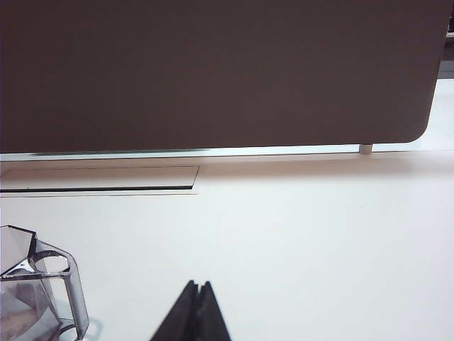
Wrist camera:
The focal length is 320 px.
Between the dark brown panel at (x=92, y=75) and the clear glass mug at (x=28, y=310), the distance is 0.45 metres.
